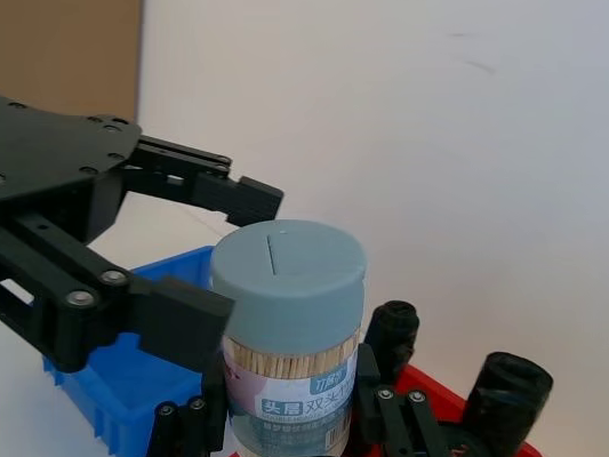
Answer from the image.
Quick one: how much further out is pixel [138, 202] than pixel [245, 109] (millimeters)? A rough figure will do.
136 mm
What's the difference between how far pixel [137, 104] is and how far pixel [113, 178] is from the camera (millimeters)? A rough figure will do.
682 mm
Hey, which is nearer the camera, pixel [154, 323] or pixel [511, 287]?
pixel [154, 323]
What's the camera depth reading for pixel [473, 29] (millimeters)? A rough figure will do.
442 mm
So how far is pixel [154, 323] from pixel [511, 287] (millimeters)? A rough figure will do.
443 mm
How far off is pixel [138, 202] from pixel [473, 29] (millimeters)? A rough figure will do.
597 mm
